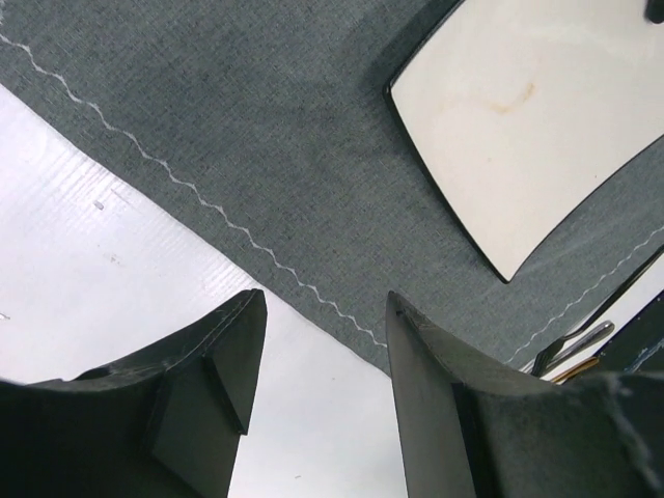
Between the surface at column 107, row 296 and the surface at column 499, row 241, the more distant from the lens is the surface at column 499, row 241.
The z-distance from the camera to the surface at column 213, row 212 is 26 centimeters.
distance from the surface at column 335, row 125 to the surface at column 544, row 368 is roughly 34 centimeters
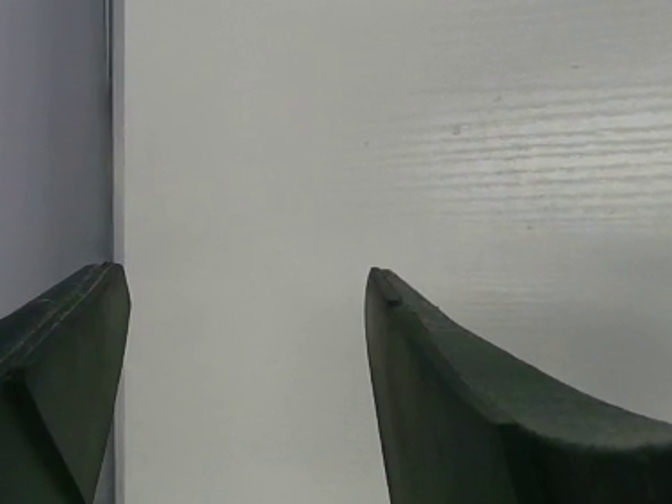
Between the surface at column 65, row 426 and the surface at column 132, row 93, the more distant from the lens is the surface at column 132, row 93.
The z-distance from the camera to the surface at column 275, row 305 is 34 centimeters.
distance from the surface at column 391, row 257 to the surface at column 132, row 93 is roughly 17 centimeters
